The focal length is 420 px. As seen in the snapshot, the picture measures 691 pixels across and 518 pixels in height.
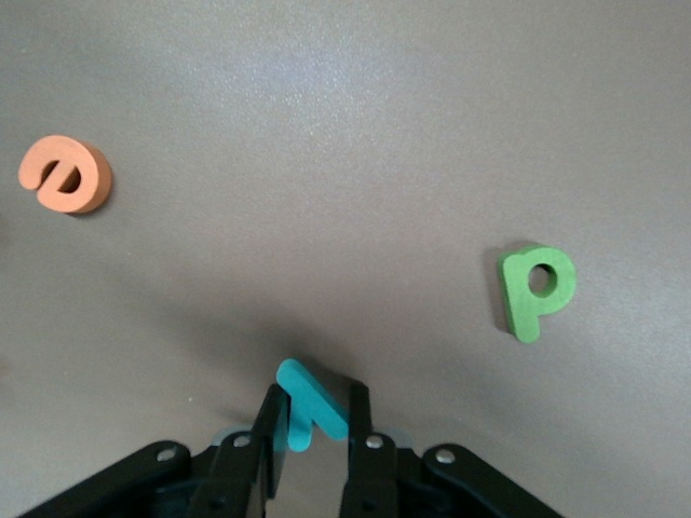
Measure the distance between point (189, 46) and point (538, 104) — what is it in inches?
4.79

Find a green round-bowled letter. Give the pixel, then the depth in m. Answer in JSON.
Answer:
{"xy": [536, 286], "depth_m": 0.150}

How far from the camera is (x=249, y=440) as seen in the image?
119mm

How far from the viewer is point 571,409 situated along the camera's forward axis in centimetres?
15.9

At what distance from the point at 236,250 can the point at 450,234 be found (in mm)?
77

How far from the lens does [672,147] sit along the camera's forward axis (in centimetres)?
14.6

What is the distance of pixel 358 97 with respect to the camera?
14.4 cm

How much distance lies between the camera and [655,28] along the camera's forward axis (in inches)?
5.52

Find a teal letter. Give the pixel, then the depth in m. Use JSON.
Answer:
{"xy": [298, 386], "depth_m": 0.145}

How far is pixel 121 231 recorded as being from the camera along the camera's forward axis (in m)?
0.150

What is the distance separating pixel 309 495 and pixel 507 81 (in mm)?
171

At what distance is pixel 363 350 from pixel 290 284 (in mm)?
36

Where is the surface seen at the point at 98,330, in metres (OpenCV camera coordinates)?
(-0.093, 0.026, 0.155)

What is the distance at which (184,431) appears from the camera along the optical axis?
0.160m

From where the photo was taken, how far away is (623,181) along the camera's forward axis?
0.483 feet

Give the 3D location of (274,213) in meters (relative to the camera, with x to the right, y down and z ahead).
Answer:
(-0.026, -0.017, 0.149)
